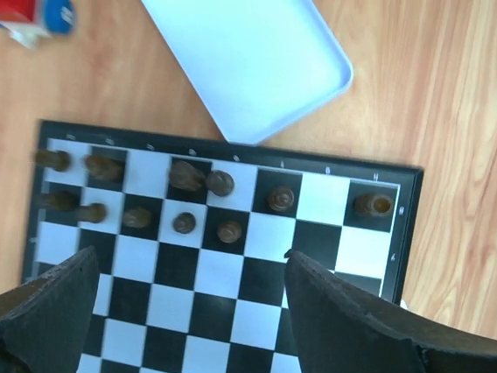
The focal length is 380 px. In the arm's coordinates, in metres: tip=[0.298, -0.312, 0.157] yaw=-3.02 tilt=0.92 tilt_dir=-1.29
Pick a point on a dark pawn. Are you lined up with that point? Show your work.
Dark pawn: pixel (220, 183)
Going straight down, the gripper lands at: (225, 240)
Gap right in the image ≈ -0.002 m
Gap up in the image ≈ 0.039 m
Image right, in the arm's axes = (cos(yaw), sin(yaw)) = (cos(-3.02), sin(-3.02)) = (-0.993, -0.121)
Image up, in the arm's axes = (-sin(yaw), cos(yaw)) = (0.121, -0.993)
Move = gap right * image right + gap up * image up = -0.002 * (-0.993, -0.121) + 0.039 * (0.121, -0.993) = (0.007, -0.038) m
New position = tip + move = (0.298, -0.312) + (0.007, -0.038) = (0.305, -0.350) m
Distance to move = sqrt(0.007^2 + (-0.038)^2) = 0.039 m
Lined up (within 0.02 m)? 0.039 >= 0.02, so no
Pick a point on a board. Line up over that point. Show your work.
Board: pixel (189, 356)
Going straight down, the gripper lands at: (225, 240)
Gap right in the image ≈ -0.026 m
Gap up in the image ≈ -0.087 m
Image right, in the arm's axes = (cos(yaw), sin(yaw)) = (cos(-3.02), sin(-3.02)) = (-0.993, -0.121)
Image up, in the arm's axes = (-sin(yaw), cos(yaw)) = (0.121, -0.993)
Move = gap right * image right + gap up * image up = -0.026 * (-0.993, -0.121) + (-0.087) * (0.121, -0.993) = (0.015, 0.090) m
New position = tip + move = (0.298, -0.312) + (0.015, 0.090) = (0.313, -0.222) m
Distance to move = sqrt(0.015^2 + 0.090^2) = 0.091 m
Lined up before moving (within 0.02 m)? 0.091 >= 0.02, so no
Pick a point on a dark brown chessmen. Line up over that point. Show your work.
Dark brown chessmen: pixel (52, 159)
Going straight down, the gripper lands at: (225, 240)
Gap right in the image ≈ -0.126 m
Gap up in the image ≈ 0.057 m
Image right, in the arm's axes = (cos(yaw), sin(yaw)) = (cos(-3.02), sin(-3.02)) = (-0.993, -0.121)
Image up, in the arm's axes = (-sin(yaw), cos(yaw)) = (0.121, -0.993)
Move = gap right * image right + gap up * image up = -0.126 * (-0.993, -0.121) + 0.057 * (0.121, -0.993) = (0.132, -0.041) m
New position = tip + move = (0.298, -0.312) + (0.132, -0.041) = (0.430, -0.353) m
Distance to move = sqrt(0.132^2 + (-0.041)^2) = 0.138 m
Lined up before moving (within 0.02 m)? 0.138 >= 0.02, so no
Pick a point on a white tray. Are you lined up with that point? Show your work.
White tray: pixel (256, 50)
Going straight down, the gripper lands at: (225, 240)
Gap right in the image ≈ 0.020 m
Gap up in the image ≈ 0.140 m
Image right, in the arm's axes = (cos(yaw), sin(yaw)) = (cos(-3.02), sin(-3.02)) = (-0.993, -0.121)
Image up, in the arm's axes = (-sin(yaw), cos(yaw)) = (0.121, -0.993)
Move = gap right * image right + gap up * image up = 0.020 * (-0.993, -0.121) + 0.140 * (0.121, -0.993) = (-0.003, -0.141) m
New position = tip + move = (0.298, -0.312) + (-0.003, -0.141) = (0.295, -0.453) m
Distance to move = sqrt((-0.003)^2 + (-0.141)^2) = 0.141 m
Lined up (within 0.02 m)? 0.141 >= 0.02, so no
